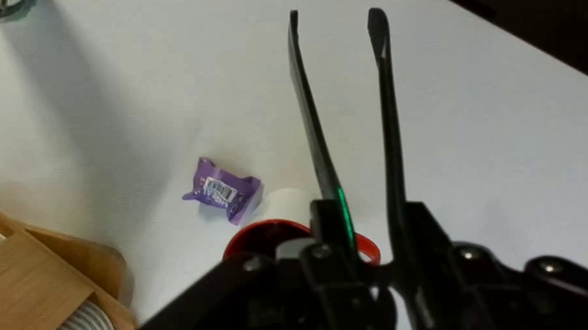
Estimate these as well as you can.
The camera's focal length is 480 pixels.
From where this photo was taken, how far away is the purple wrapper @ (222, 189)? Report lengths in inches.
It's about 17 in away.
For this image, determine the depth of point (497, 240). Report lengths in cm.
The camera is 45 cm from point (497, 240).
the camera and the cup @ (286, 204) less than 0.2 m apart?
no
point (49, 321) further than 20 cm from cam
yes
